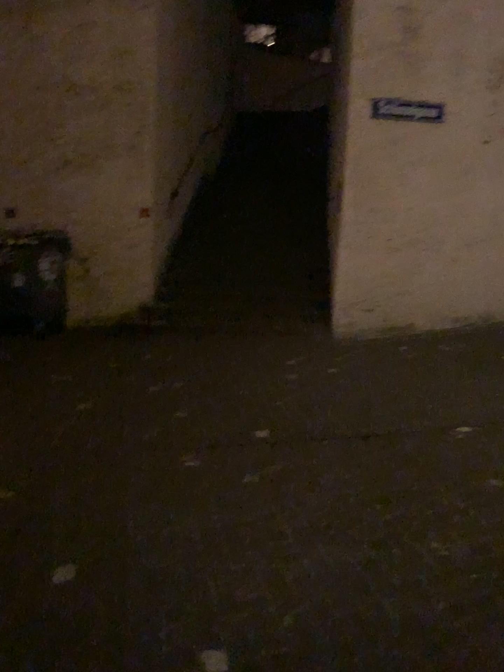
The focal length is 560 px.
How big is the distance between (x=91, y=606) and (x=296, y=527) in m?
1.05

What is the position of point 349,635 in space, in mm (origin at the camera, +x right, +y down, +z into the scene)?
(352, 1101, 2004)

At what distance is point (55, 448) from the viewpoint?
3861mm

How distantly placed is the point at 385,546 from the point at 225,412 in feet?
7.22

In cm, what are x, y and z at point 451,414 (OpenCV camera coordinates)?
(159, 68, 441)

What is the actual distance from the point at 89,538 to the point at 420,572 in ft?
5.01

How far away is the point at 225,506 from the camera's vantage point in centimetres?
302

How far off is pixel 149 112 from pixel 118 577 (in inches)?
75.7

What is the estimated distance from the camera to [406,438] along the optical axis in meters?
3.98

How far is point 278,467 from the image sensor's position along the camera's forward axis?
3.55 m

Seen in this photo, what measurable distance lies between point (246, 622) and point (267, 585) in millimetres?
252

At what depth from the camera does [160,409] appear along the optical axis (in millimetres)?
4656

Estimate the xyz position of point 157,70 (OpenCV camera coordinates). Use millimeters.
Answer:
(-384, -1058, 2291)

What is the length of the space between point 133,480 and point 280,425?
1362 millimetres

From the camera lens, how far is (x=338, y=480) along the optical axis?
10.9ft

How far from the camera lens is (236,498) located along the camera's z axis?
10.2 feet

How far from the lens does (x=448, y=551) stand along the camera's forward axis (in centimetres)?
256

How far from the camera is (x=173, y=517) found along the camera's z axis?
9.49 feet
